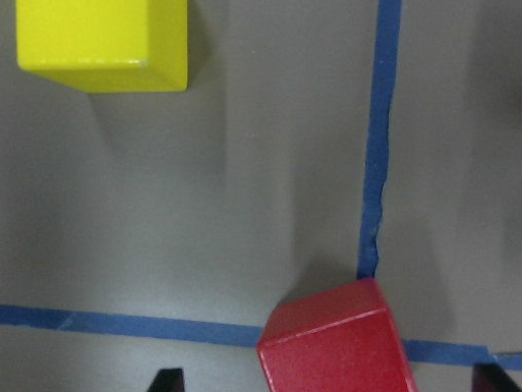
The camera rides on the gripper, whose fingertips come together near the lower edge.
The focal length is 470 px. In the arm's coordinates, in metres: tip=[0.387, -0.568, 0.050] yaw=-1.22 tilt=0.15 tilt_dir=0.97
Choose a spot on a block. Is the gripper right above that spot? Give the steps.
Block: at (340, 370)
Going straight down, the gripper lands at: (325, 371)
Gap right in the picture: about 0.005 m
Gap up in the picture: about 0.000 m
Picture right, in the arm's axes = (cos(yaw), sin(yaw)) = (cos(-1.22), sin(-1.22)) = (0.344, -0.939)
Picture up, in the arm's axes = (-sin(yaw), cos(yaw)) = (0.939, 0.344)
Move = gap right * picture right + gap up * picture up = 0.005 * (0.344, -0.939) + 0.000 * (0.939, 0.344) = (0.002, -0.005) m
New position = tip + move = (0.387, -0.568) + (0.002, -0.005) = (0.389, -0.573) m
Length of the move = sqrt(0.002^2 + (-0.005)^2) = 0.005 m
Lined up (within 0.02 m)? 0.005 < 0.02, so yes
